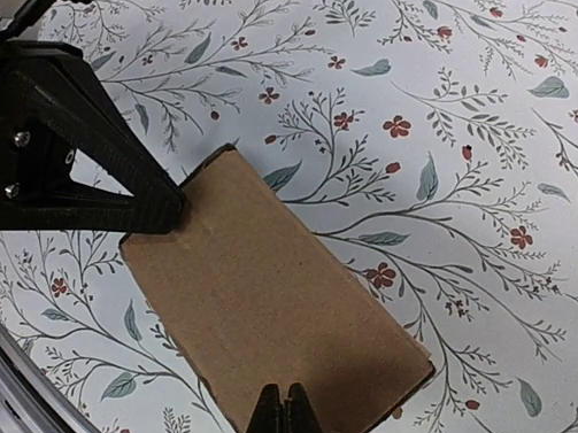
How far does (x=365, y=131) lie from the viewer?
0.25m

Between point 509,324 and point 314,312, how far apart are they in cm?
14.2

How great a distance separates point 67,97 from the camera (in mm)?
114

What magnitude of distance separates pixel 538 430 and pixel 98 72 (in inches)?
17.36

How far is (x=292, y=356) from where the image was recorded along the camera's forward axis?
117 mm

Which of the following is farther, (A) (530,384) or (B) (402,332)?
(A) (530,384)

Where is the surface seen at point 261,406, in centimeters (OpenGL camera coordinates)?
(-0.6, -4.2, -8.1)

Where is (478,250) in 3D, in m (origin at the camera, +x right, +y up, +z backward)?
(0.110, -0.021, -0.209)

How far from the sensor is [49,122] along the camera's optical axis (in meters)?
0.11

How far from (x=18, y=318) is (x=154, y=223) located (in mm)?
234

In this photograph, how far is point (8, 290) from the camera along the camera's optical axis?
0.27 meters

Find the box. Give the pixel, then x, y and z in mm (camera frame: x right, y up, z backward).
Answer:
[266,281], at (-7, -21, -127)

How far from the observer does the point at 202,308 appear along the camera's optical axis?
129 millimetres

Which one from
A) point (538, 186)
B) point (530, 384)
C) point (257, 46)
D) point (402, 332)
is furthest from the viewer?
point (257, 46)

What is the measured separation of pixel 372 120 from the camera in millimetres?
248

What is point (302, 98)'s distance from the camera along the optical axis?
0.866 feet

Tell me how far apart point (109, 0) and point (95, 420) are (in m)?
0.41

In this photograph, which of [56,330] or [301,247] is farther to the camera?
[56,330]
